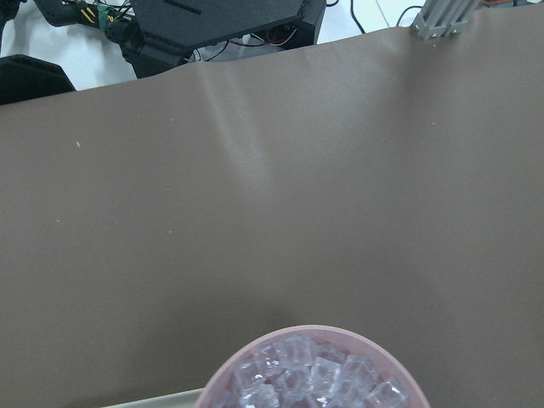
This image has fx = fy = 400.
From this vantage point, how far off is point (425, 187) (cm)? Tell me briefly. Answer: Seen from the camera, point (425, 187) lies at a depth of 48.6 centimeters.
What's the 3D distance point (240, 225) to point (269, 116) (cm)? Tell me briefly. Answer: As the crow flies, point (240, 225) to point (269, 116) is 14.9 centimeters.
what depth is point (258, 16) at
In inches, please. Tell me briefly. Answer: From where the picture was taken, point (258, 16) is about 20.9 inches away.
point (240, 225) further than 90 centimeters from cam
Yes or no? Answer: No
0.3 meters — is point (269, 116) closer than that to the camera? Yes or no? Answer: No
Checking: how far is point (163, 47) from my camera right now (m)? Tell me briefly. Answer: From the lens, point (163, 47) is about 0.515 meters away.
